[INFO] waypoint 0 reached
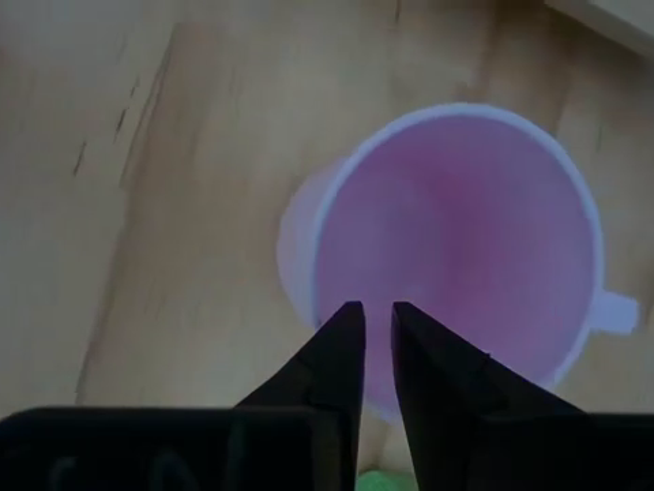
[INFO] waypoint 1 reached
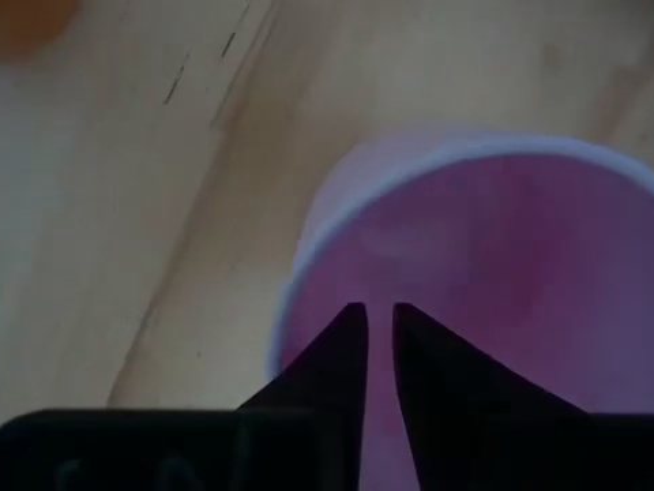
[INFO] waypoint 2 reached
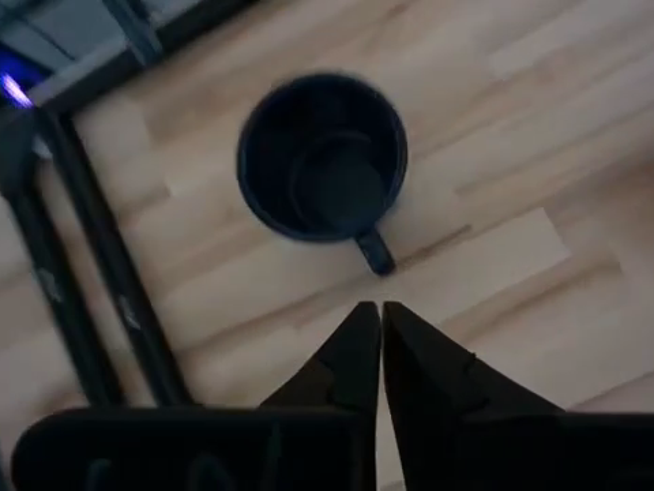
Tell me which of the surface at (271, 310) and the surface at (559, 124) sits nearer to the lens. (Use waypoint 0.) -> The surface at (271, 310).
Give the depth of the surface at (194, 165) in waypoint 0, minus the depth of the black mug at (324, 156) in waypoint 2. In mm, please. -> -161 mm.
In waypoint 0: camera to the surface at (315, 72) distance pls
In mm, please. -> About 196 mm.
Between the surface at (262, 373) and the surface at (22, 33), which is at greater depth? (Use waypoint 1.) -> The surface at (262, 373).
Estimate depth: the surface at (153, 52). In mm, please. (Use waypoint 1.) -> About 149 mm.
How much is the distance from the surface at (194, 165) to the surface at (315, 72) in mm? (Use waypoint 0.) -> About 67 mm.
